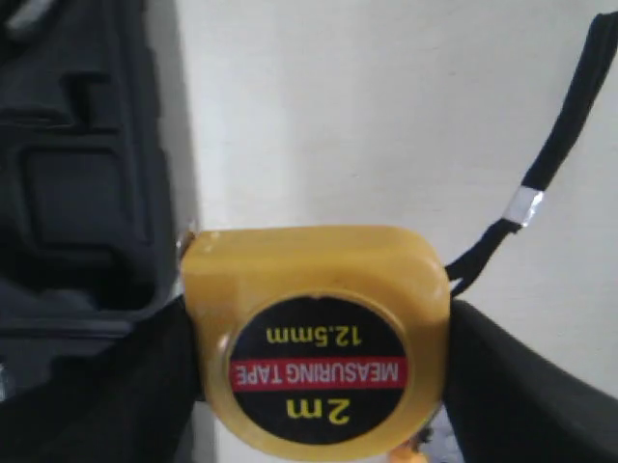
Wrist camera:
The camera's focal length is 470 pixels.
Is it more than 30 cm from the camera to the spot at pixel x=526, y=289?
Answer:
no
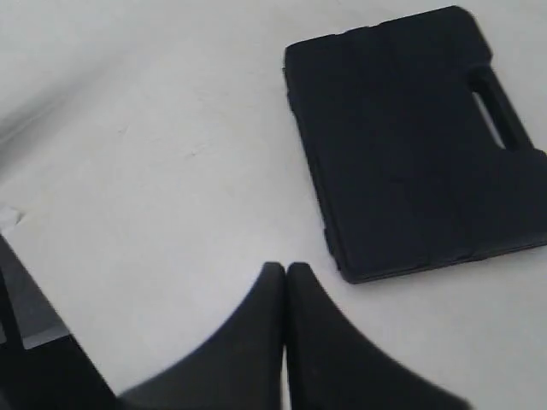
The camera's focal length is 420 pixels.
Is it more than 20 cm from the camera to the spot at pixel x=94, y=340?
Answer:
yes
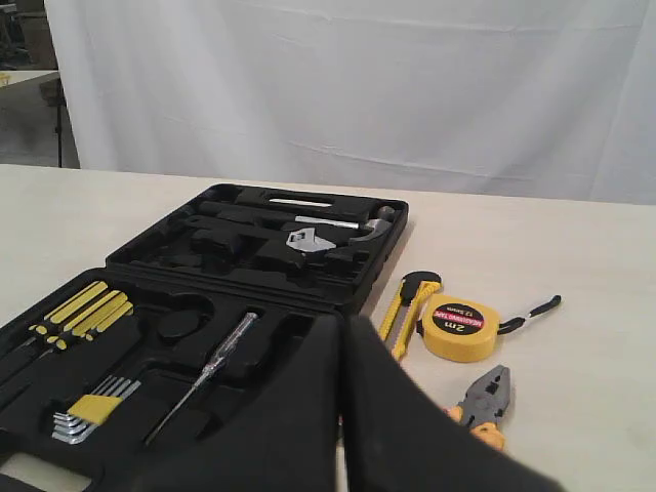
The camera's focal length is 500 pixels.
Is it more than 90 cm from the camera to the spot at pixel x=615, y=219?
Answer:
no
